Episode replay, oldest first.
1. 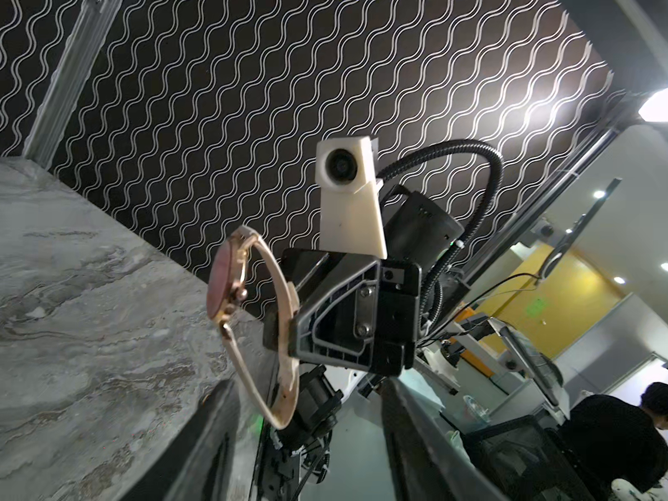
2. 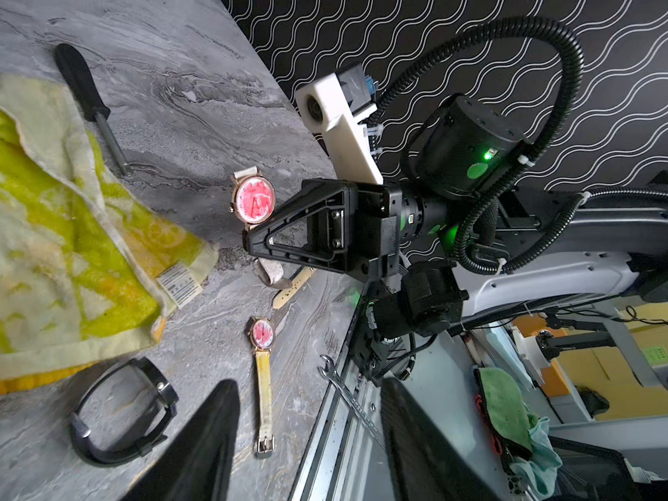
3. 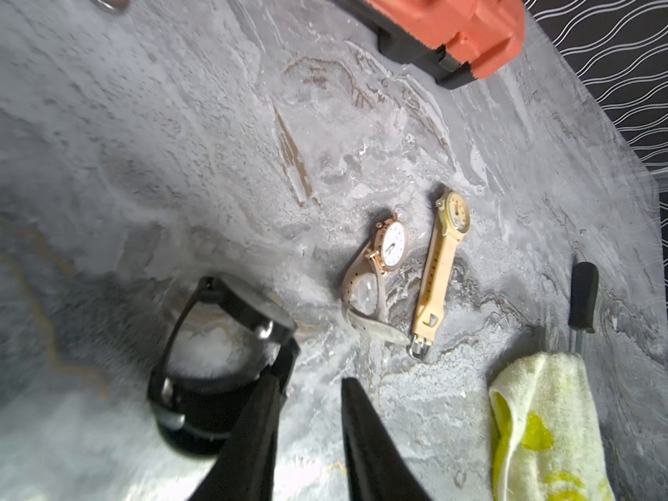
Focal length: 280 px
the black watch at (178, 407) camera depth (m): 0.101
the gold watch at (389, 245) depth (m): 0.177
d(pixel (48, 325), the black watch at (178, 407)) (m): 0.055
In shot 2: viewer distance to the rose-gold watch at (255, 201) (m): 0.182
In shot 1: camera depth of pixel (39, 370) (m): 0.345
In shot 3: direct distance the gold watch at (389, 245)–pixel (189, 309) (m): 0.117
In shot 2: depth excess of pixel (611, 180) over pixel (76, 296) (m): 0.388
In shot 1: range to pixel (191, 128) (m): 0.642
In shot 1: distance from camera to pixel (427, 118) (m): 0.652
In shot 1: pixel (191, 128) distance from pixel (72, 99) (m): 0.286
